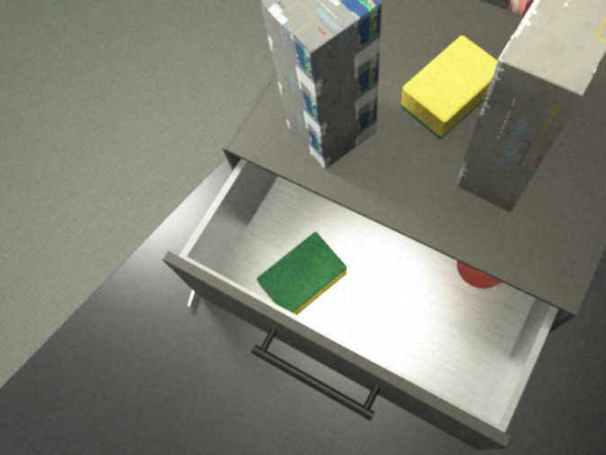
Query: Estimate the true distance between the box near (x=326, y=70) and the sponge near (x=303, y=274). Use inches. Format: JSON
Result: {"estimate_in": 12.5}
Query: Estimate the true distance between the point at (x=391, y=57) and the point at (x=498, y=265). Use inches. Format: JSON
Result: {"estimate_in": 10.8}
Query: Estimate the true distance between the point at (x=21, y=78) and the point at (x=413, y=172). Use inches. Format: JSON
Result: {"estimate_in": 62.2}
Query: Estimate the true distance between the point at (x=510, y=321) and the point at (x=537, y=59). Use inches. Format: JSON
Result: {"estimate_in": 15.8}
